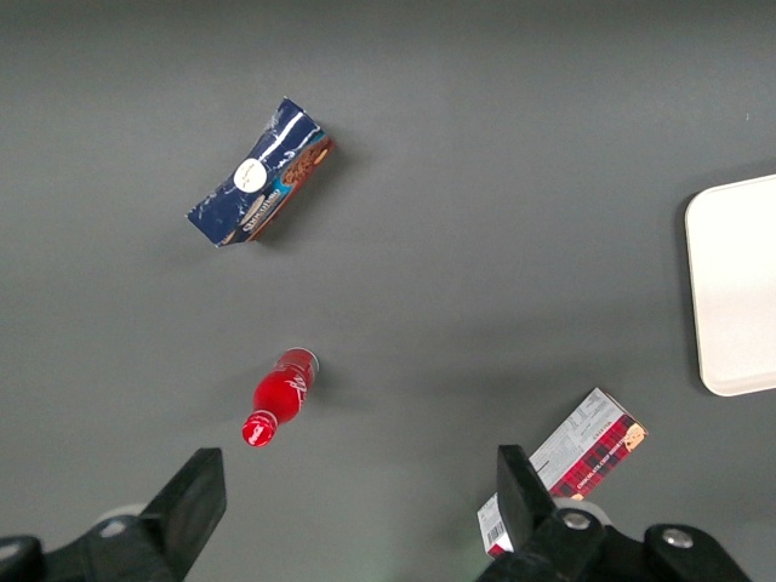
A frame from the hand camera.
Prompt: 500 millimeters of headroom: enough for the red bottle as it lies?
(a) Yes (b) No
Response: a

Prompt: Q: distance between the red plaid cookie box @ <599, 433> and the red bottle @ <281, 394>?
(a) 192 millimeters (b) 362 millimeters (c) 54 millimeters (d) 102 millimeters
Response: b

